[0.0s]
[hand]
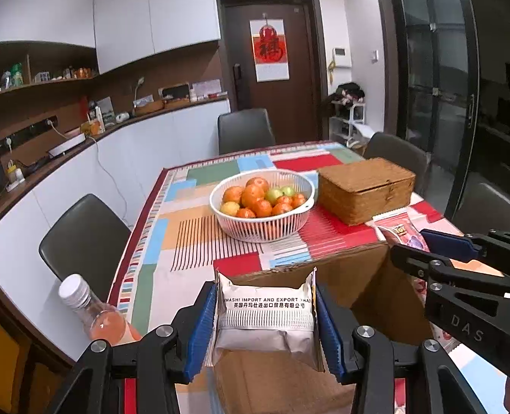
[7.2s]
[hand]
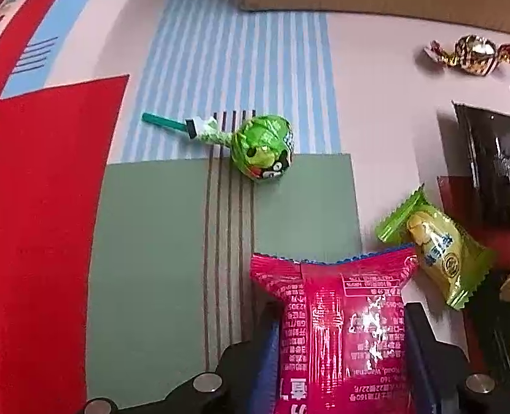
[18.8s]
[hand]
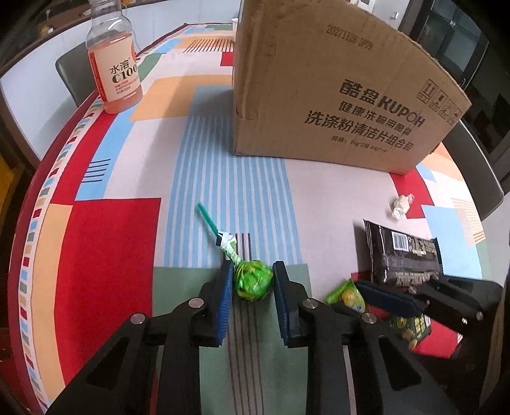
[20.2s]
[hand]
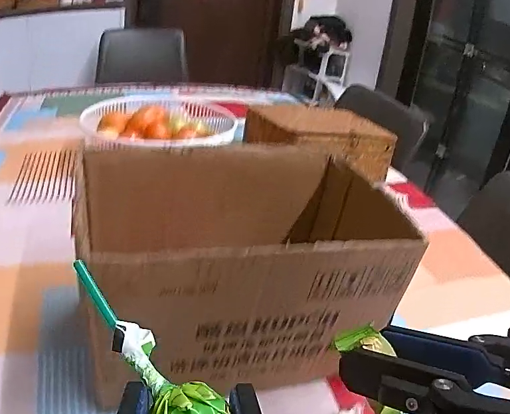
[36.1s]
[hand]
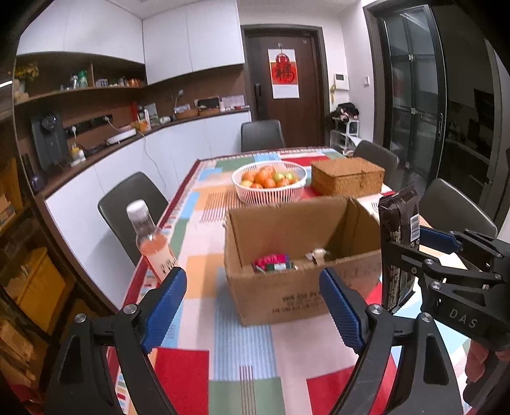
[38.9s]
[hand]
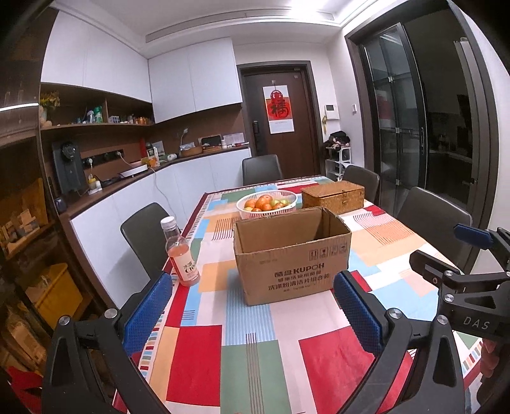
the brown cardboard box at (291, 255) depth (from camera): 35 centimetres
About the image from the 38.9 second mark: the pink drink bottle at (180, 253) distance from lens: 47 centimetres
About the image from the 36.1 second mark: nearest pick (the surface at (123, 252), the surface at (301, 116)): the surface at (123, 252)
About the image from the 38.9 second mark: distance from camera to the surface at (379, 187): 187 centimetres
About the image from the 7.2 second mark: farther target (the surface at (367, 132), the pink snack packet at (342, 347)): the surface at (367, 132)
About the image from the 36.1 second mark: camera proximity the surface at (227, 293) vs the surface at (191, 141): the surface at (227, 293)
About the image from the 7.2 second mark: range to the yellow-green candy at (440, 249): 12 centimetres
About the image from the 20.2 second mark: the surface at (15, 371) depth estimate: 28 centimetres
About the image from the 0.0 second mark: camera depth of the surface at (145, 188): 192 centimetres
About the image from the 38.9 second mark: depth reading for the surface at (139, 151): 203 centimetres
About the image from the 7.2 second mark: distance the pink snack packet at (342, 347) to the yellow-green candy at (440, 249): 5 centimetres
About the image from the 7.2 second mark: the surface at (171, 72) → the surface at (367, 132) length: 10 centimetres
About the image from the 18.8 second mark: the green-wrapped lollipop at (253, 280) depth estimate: 11 centimetres
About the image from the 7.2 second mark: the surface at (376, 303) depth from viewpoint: 10 centimetres
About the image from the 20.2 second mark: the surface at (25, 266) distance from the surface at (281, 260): 31 centimetres
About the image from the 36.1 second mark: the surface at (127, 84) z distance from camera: 138 centimetres
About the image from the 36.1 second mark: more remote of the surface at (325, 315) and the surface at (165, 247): the surface at (165, 247)
